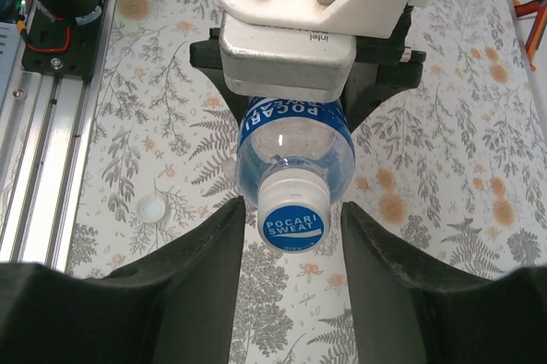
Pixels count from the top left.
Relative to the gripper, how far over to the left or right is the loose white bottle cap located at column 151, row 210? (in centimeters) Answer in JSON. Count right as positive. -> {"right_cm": -15.8}
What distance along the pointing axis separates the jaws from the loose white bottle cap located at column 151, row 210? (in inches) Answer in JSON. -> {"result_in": 5.2}
